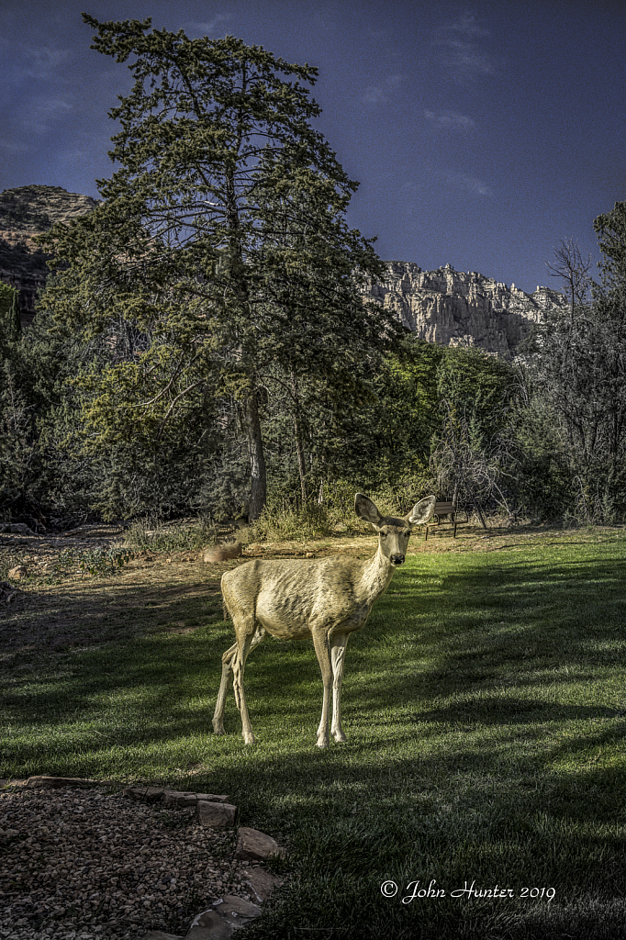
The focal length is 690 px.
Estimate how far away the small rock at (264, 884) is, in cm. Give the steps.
Edges: (242, 870), (268, 898)
Physical size ≈ 19.5 cm
Size in pixels = √((268 − 242)² + (898 − 870)²) = 38 px
Distance = focal length × physical size / size in pixels = 690 × 19.5 / 38 = 354.1 cm
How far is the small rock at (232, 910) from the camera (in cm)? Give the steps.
Edges: (210, 908), (262, 912)
Physical size ≈ 24.7 cm
Size in pixels = √((262 − 210)² + (912 − 908)²) = 52 px
Distance = focal length × physical size / size in pixels = 690 × 24.7 / 52 = 327.8 cm
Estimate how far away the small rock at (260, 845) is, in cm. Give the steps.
Edges: (235, 851), (286, 852)
Physical size ≈ 28.1 cm
Size in pixels = √((286 − 235)² + (852 − 851)²) = 51 px
Distance = focal length × physical size / size in pixels = 690 × 28.1 / 51 = 380.2 cm
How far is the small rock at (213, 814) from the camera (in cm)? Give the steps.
Edges: (195, 812), (235, 817)
Physical size ≈ 24.5 cm
Size in pixels = √((235 − 195)² + (817 − 812)²) = 40 px
Distance = focal length × physical size / size in pixels = 690 × 24.5 / 40 = 422.6 cm
